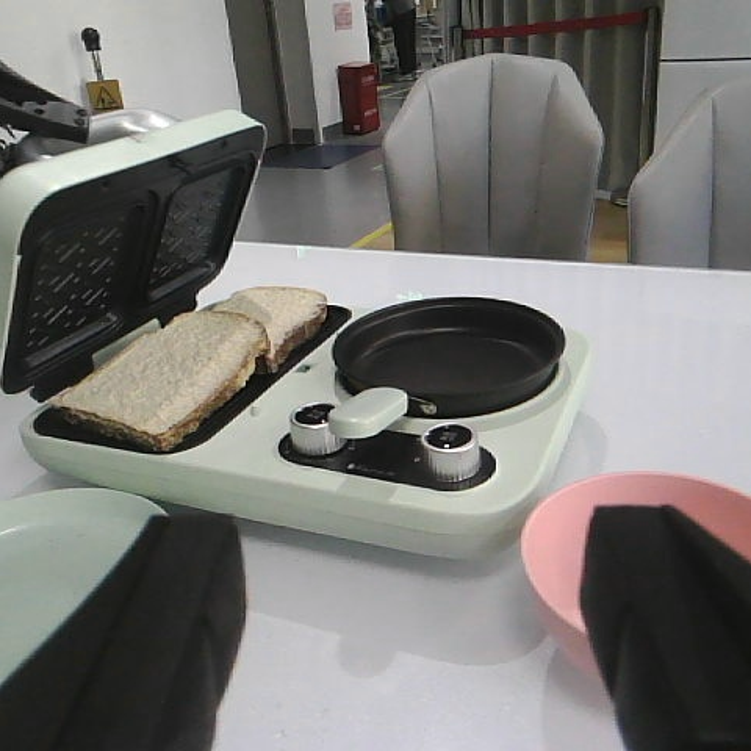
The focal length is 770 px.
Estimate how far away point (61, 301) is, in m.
0.509
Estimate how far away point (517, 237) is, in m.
1.833
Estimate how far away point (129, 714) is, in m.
0.070
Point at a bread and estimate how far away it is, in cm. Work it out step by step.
Location: (150, 398)
Opposite edges: (100, 431), (257, 322)
Span in pixels = sqrt((257 - 100)^2 + (431 - 322)^2) = 191 px
Physical span ≈ 13.3 cm
Distance = focal length * physical span / span in pixels = 770 * 13.3 / 191 = 53.6 cm
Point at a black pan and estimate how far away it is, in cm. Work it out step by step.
Location: (467, 355)
Opposite edges: (334, 357), (559, 357)
Span in pixels = 559 - 334 = 225 px
Physical span ≈ 15.5 cm
Distance = focal length * physical span / span in pixels = 770 * 15.5 / 225 = 53.0 cm
